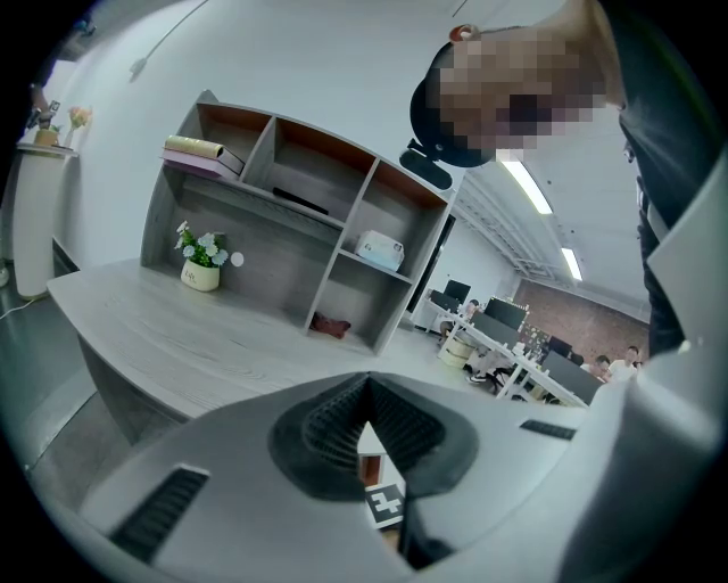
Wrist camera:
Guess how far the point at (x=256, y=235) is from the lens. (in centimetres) 48.1 cm.
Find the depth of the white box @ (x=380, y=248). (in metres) 0.490 m.
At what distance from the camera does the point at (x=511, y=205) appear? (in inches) 87.8 in.
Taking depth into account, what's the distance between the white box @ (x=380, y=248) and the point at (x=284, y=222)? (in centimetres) 30.9 cm.
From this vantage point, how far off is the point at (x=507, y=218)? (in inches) 102.3 in.
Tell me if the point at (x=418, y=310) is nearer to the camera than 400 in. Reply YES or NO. YES.
